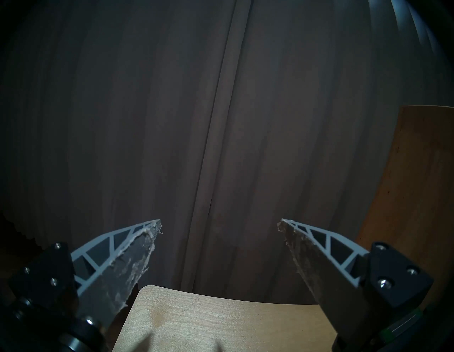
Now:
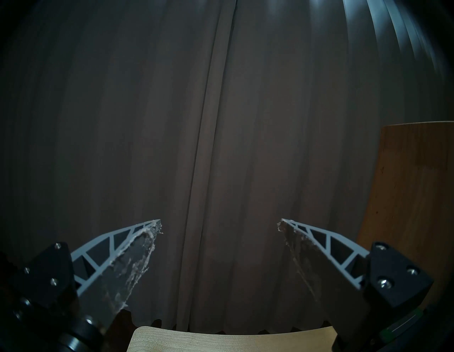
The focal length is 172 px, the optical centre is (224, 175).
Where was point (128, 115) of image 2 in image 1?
[143, 85]
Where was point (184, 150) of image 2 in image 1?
[197, 122]
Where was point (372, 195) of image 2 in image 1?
[386, 175]
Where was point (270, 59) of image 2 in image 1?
[291, 33]
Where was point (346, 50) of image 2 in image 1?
[368, 34]
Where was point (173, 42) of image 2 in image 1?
[191, 12]
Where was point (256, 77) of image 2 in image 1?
[276, 51]
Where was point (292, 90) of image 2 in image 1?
[313, 67]
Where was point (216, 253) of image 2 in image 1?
[223, 226]
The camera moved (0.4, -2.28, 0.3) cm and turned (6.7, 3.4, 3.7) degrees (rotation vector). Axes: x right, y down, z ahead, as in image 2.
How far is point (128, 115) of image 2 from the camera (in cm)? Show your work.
In image 1: (143, 85)
Lens distortion: too large to triangulate
Estimated depth ~ 71.6 cm
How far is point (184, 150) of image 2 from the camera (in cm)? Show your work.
In image 1: (197, 122)
Lens distortion: small
Corrected for the turn = (197, 122) rotated by (-6.7, -3.4, -3.7) degrees = (185, 145)
Disparity in y = 145 - 150 = -5 px, too small to triangulate
Estimated depth ~ 74.5 cm
